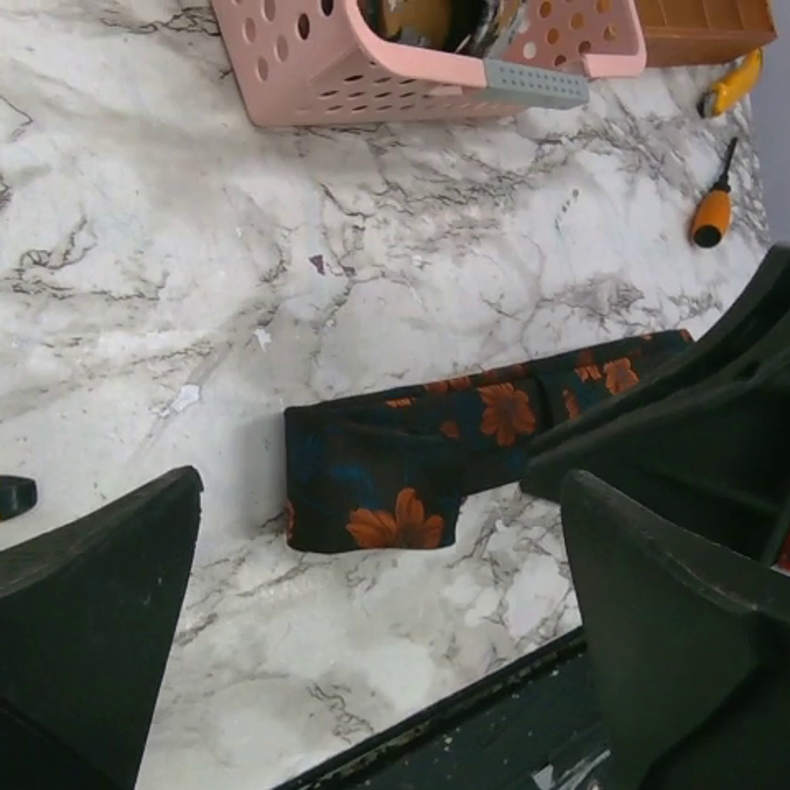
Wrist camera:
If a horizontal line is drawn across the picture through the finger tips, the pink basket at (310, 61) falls above it.
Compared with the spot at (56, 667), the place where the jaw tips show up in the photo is higher.
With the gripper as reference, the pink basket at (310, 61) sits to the left.
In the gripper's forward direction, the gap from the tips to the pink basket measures 0.157m.
